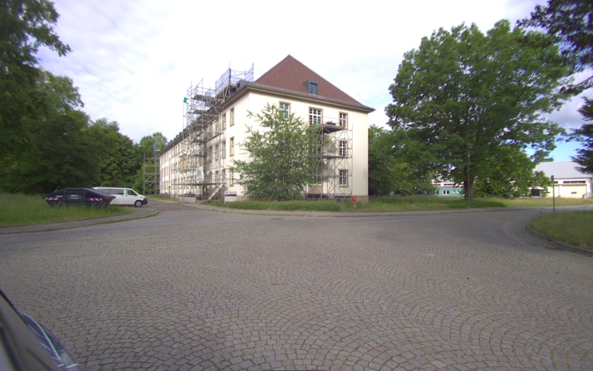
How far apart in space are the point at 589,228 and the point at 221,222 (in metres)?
13.6

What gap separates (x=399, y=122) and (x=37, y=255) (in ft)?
120

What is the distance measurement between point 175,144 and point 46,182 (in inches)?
1058

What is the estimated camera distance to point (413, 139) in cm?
2923

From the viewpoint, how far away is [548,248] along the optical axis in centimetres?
856

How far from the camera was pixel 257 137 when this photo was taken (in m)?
26.3

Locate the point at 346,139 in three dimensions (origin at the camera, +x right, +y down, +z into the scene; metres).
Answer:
(6.89, -5.39, 38.44)

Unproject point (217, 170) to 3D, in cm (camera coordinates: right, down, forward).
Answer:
(-996, -177, 4106)

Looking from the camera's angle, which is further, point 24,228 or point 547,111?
point 547,111

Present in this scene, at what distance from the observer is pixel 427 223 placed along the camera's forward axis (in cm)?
1443

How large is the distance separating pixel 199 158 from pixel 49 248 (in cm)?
4316

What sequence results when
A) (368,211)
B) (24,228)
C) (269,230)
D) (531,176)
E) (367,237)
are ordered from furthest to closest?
(531,176)
(368,211)
(24,228)
(269,230)
(367,237)

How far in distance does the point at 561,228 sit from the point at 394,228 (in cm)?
577

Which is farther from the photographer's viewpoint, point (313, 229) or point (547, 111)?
point (547, 111)

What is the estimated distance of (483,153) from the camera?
31.1 meters

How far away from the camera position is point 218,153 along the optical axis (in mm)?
40695

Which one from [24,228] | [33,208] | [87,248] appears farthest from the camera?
[33,208]

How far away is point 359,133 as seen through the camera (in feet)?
130

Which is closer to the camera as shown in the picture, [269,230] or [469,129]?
[269,230]

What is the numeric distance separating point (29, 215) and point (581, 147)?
108 ft

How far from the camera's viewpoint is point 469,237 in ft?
33.4

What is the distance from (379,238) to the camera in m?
9.88

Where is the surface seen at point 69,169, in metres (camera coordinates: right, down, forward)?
(-29.32, -1.93, 40.57)
